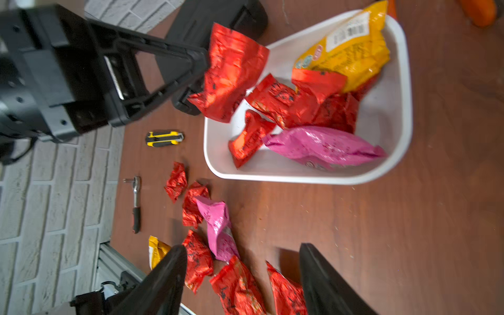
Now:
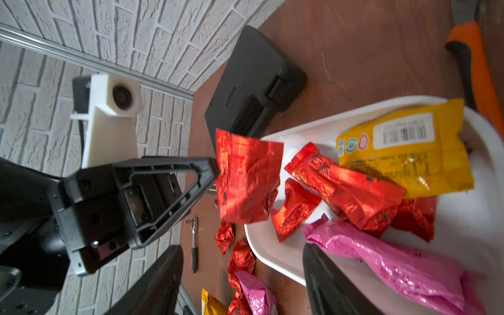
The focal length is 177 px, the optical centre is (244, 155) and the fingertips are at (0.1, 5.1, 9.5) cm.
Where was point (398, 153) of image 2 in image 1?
[344, 47]
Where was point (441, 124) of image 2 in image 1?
[373, 22]
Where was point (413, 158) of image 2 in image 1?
[354, 48]
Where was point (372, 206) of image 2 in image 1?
[323, 93]
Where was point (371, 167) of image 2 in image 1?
[323, 67]
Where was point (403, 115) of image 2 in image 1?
[349, 19]
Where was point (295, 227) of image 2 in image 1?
[252, 152]
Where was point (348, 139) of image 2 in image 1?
[304, 58]
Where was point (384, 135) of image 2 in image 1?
[335, 37]
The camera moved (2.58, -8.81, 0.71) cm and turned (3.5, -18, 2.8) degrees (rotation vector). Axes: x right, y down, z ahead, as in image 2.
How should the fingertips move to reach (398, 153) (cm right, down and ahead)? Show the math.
Match in image 1: (344, 47)
Lens distortion: small
Corrected for the turn = (344, 47) rotated by (-3.5, 18, -2.8) degrees = (422, 28)
Parallax in y = 28 − 153 = -125 px
Pixels from centre = 28 − 155 = -127 px
Depth = (focal length × move down − pixels from centre × move ahead) / parallax = (177 × (-8.81) − (-127) × 0.71) / (-125) = (-1559.37 − (-90.17)) / (-125) = -1469.2 / (-125) = 11.8 cm
Right of the camera = (x − centre x) × depth / focal length = (398 − 244) × 11.8 / 177 = 10.3 cm
Down from the camera = (y − centre y) × depth / focal length = (153 − 155) × 11.8 / 177 = -0.1 cm
From the fingertips = (right, down, depth) − fingertips = (10.3, -0.1, 11.8) − (0.1, 5.1, 9.5) = (10.2, -5.2, 2.3) cm
Would the fingertips close on that exact spot? no
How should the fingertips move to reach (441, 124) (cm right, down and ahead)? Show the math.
Match in image 1: (373, 22)
Lens distortion: small
Corrected for the turn = (373, 22) rotated by (-3.5, 18, -2.8) degrees = (466, -13)
Parallax in y = -13 − 124 = -137 px
Pixels from centre = -13 − 155 = -168 px
Depth = (focal length × move down − pixels from centre × move ahead) / parallax = (177 × (-8.81) − (-168) × 0.71) / (-137) = (-1559.37 − (-119.28)) / (-137) = -1440.09 / (-137) = 10.5 cm
Right of the camera ≈ 11.8 cm
Down from the camera ≈ -1.7 cm
From the fingertips = (right, down, depth) − fingertips = (11.8, -1.7, 10.5) − (0.1, 5.1, 9.5) = (11.7, -6.8, 1.0) cm
Would the fingertips close on that exact spot? no
